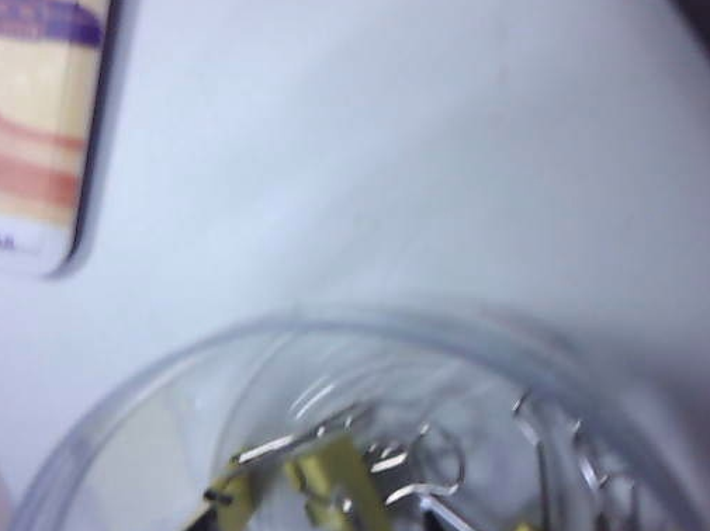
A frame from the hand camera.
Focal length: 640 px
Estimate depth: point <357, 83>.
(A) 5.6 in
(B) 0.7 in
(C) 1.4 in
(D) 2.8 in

(A)

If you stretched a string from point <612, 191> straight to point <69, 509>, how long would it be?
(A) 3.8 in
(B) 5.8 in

(B)

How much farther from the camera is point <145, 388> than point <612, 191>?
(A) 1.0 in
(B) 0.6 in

(A)

